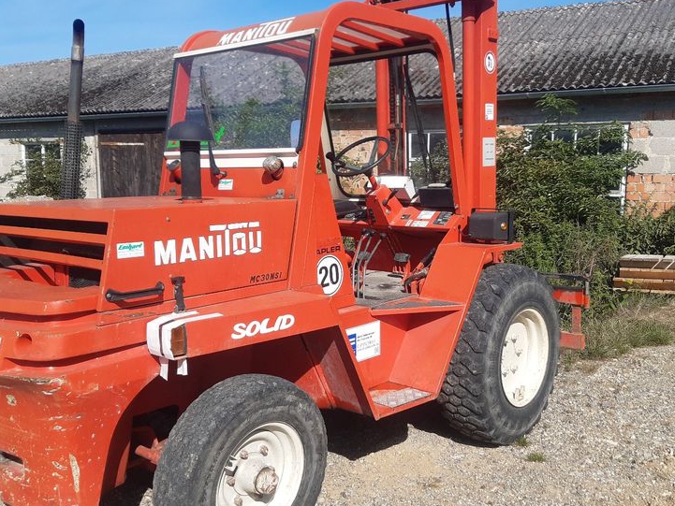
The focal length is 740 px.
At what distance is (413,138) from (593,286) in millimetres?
4444

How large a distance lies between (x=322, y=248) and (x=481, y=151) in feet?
5.69

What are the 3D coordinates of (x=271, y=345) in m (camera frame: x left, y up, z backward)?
(0.35, -0.49, -3.95)

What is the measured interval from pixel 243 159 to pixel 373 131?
30.4 feet

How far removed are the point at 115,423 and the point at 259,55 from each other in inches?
83.7

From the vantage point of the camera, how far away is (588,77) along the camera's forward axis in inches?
459

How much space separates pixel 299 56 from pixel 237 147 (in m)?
0.63

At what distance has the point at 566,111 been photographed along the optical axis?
444 inches

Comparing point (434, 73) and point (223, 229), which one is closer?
point (223, 229)

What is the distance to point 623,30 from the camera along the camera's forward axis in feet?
43.4

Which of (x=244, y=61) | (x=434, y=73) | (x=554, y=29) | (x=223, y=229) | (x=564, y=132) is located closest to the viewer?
(x=223, y=229)

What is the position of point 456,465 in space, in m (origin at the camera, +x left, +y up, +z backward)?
(-0.75, -1.34, -4.63)

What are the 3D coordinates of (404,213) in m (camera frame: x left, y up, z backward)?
(-0.48, 0.28, -5.20)

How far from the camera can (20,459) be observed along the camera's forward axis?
10.6ft

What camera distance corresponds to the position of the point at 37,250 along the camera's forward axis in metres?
3.71

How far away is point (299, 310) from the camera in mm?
3516

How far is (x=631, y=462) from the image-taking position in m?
4.63

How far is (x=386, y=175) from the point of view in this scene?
5247mm

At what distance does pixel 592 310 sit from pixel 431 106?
4.35 m

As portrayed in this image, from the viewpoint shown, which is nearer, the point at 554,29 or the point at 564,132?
the point at 564,132

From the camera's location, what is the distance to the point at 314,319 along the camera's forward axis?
358 cm

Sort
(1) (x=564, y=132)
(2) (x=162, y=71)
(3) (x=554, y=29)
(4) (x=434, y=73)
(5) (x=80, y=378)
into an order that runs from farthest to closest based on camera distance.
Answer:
1. (2) (x=162, y=71)
2. (3) (x=554, y=29)
3. (1) (x=564, y=132)
4. (4) (x=434, y=73)
5. (5) (x=80, y=378)

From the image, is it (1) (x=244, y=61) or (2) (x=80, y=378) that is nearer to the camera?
(2) (x=80, y=378)
